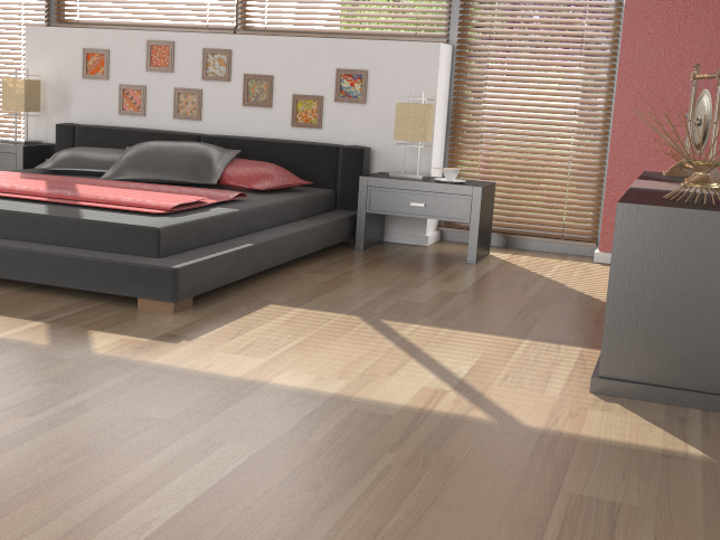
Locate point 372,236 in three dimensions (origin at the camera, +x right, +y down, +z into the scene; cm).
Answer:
(7, -20, 580)

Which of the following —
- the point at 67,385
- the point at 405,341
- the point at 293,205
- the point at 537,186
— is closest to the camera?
the point at 67,385

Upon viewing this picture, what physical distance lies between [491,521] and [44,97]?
17.8 feet

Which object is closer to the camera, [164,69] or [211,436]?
[211,436]

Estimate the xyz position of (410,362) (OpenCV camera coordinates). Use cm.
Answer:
(17, 31, 337)

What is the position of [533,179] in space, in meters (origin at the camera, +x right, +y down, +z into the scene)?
(1.05, -0.55, 6.02)

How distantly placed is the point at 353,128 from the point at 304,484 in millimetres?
3984

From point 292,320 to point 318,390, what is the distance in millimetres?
902

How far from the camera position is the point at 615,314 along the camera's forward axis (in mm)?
3129

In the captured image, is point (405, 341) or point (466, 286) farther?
point (466, 286)

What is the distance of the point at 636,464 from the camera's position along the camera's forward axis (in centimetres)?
256

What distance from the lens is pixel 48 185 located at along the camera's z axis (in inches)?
187

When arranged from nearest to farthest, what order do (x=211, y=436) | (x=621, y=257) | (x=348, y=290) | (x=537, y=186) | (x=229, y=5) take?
1. (x=211, y=436)
2. (x=621, y=257)
3. (x=348, y=290)
4. (x=537, y=186)
5. (x=229, y=5)

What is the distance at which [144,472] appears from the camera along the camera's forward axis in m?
2.28

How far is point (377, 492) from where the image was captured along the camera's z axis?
227 cm

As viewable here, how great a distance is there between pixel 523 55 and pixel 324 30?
1272 mm

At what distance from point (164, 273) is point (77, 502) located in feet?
5.80

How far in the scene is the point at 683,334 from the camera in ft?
10.1

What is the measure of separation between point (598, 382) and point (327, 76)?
134 inches

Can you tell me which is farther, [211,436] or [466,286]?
[466,286]

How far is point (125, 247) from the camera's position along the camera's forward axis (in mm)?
4000

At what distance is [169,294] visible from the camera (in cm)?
380

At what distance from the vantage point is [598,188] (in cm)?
589
